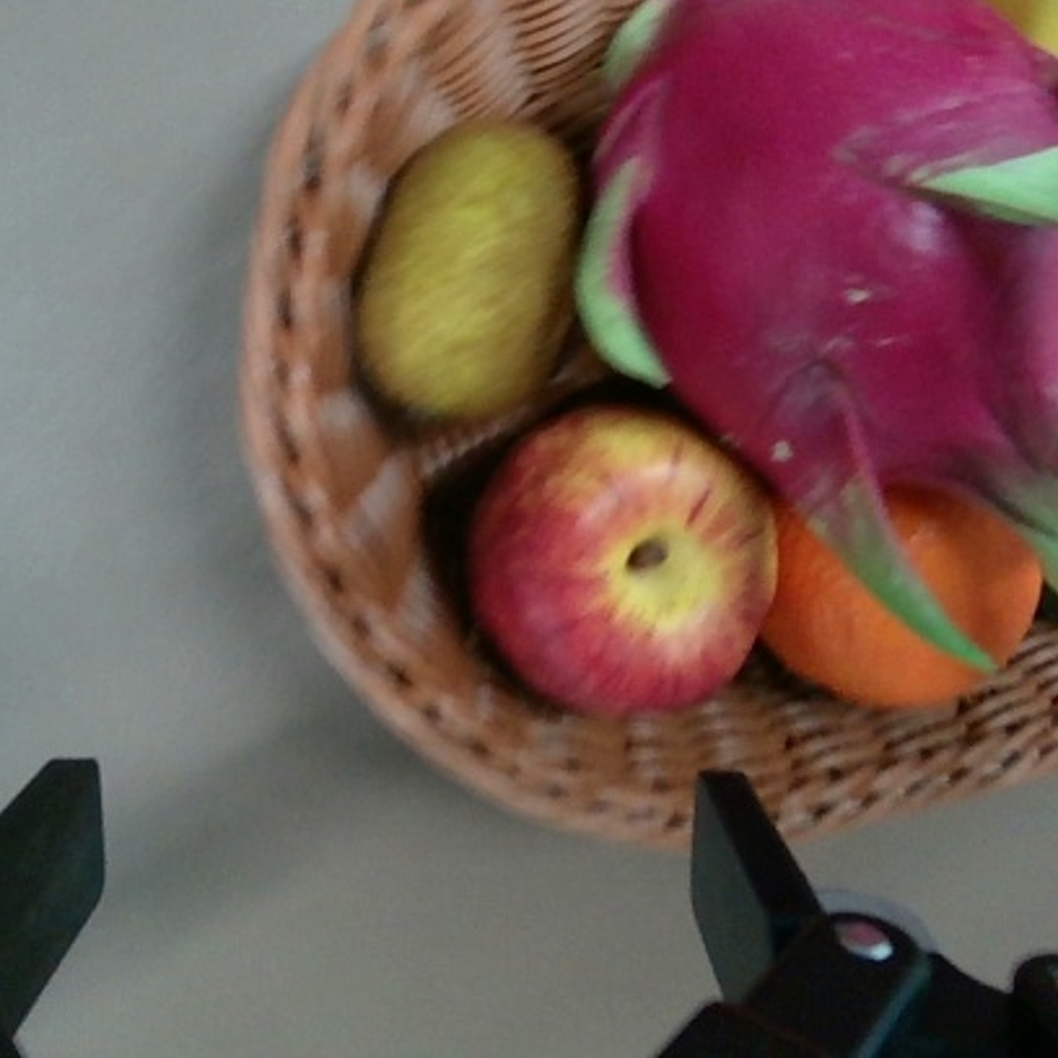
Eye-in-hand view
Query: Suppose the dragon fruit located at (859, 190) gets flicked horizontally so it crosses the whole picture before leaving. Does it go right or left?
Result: left
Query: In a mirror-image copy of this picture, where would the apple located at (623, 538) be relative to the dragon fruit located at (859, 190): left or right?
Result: right
